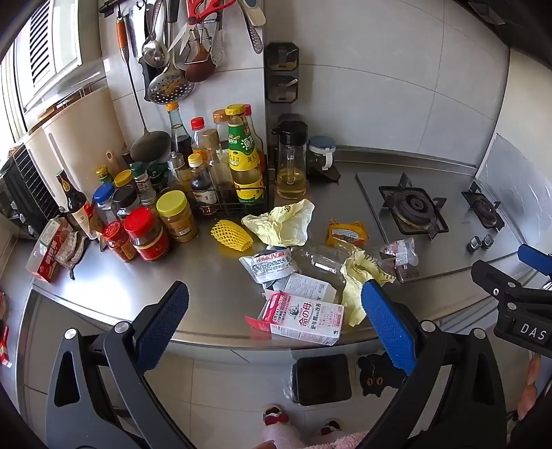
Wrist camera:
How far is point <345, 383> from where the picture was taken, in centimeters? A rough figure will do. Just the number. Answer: 60
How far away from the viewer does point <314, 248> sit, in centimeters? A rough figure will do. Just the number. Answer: 40
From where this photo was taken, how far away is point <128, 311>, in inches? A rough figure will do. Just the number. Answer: 14
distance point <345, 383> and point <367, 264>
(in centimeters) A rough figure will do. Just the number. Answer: 59
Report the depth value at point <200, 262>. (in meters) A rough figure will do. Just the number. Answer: 0.44
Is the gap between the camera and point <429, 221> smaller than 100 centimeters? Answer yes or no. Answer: yes
